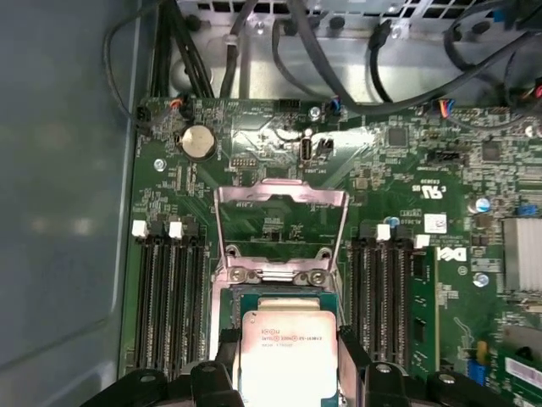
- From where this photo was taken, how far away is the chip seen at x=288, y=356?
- ~14.9 cm
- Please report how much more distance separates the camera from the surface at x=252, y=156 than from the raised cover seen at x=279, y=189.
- ~5.7 cm
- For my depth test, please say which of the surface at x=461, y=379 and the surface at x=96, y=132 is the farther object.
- the surface at x=96, y=132
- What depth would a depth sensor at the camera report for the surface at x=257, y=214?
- ~20.3 cm
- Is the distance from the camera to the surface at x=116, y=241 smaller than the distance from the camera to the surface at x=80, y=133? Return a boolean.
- false
